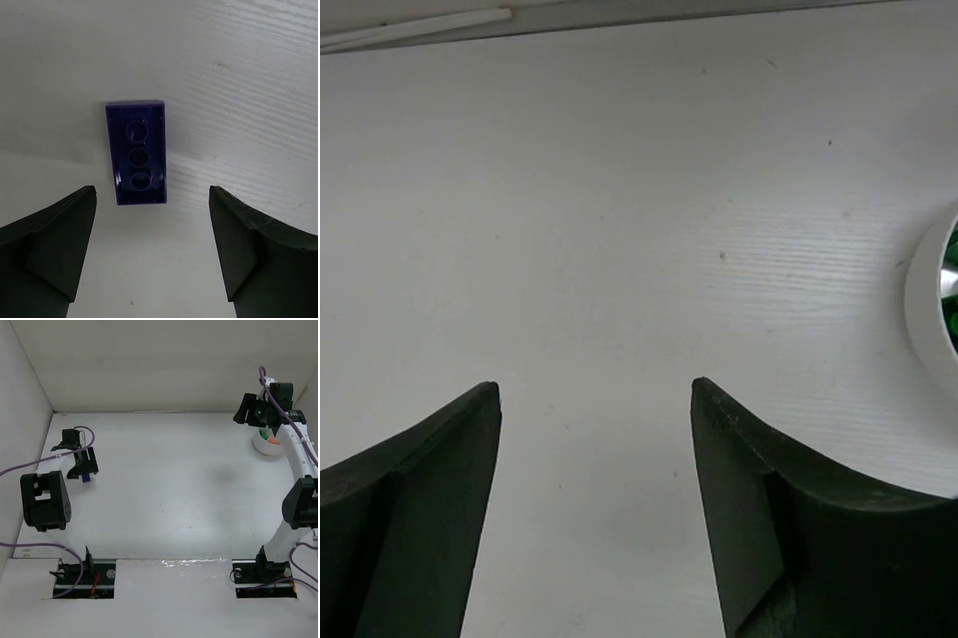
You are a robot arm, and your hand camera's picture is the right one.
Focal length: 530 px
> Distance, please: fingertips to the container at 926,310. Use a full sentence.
The distance separating the container at 926,310 from the fingertips is 196 millimetres.
